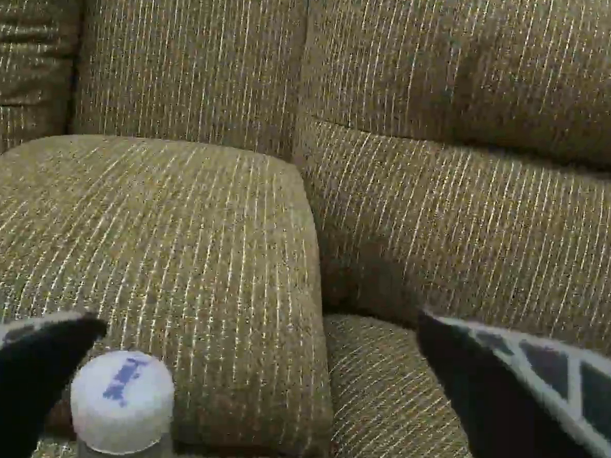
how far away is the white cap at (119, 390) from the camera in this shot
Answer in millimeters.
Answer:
around 162 mm
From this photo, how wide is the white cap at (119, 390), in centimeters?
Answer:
around 3.4 cm
